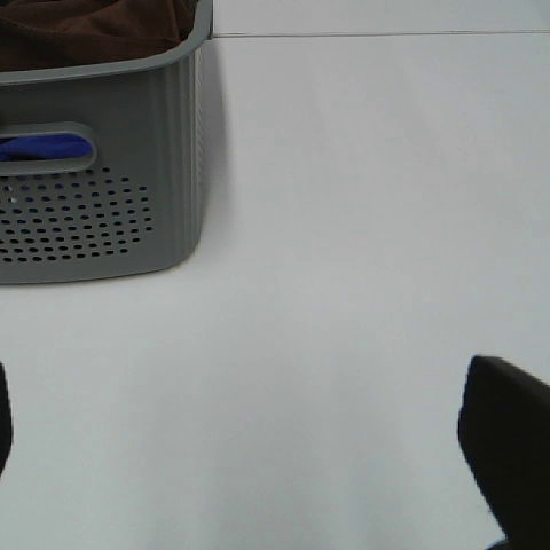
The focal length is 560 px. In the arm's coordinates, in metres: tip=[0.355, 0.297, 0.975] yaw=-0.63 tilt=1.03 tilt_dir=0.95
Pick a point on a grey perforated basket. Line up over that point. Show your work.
Grey perforated basket: at (44, 218)
Going straight down, the gripper lands: below the image
Offset right in the image ≈ -0.126 m
Offset up in the image ≈ 0.200 m
Image right, in the arm's axes = (cos(yaw), sin(yaw)) = (cos(-0.63), sin(-0.63)) = (0.808, -0.589)
Image up, in the arm's axes = (-sin(yaw), cos(yaw)) = (0.589, 0.808)
Move = offset right × image right + offset up × image up = -0.126 × (0.808, -0.589) + 0.200 × (0.589, 0.808) = (0.016, 0.236) m
Target = tip + move = (0.355, 0.297) + (0.016, 0.236) = (0.371, 0.533) m
Length of the move = √(0.016² + 0.236²) = 0.237 m
Lined up before moving (within 0.02 m)? 0.237 ≥ 0.02, so no
